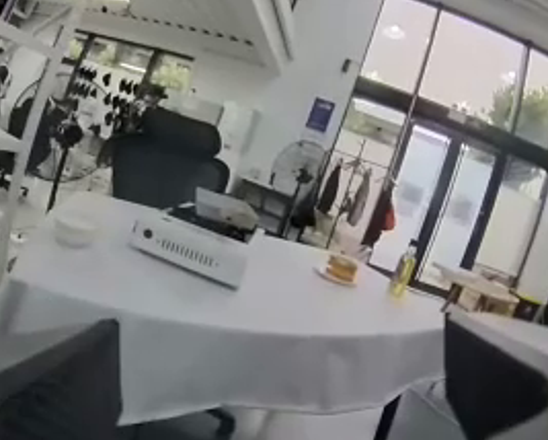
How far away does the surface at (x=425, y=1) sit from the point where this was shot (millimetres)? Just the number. 3826
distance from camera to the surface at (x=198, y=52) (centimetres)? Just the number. 417.6
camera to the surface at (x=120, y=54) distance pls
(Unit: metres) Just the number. 4.513
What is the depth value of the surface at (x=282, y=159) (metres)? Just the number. 3.876
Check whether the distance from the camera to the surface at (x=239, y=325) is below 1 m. Yes.
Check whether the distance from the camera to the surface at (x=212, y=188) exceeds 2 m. No.
